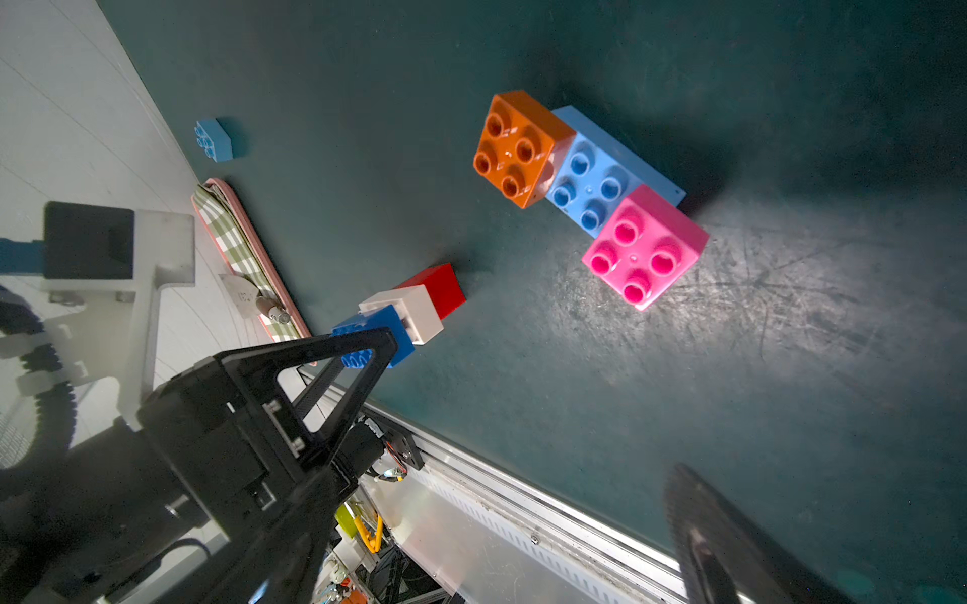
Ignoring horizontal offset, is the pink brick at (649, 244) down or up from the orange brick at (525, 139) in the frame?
down
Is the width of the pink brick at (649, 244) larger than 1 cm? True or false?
true
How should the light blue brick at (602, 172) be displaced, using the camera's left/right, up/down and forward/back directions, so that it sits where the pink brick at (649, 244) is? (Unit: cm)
right by 1.1 cm, down by 3.1 cm, back by 1.8 cm
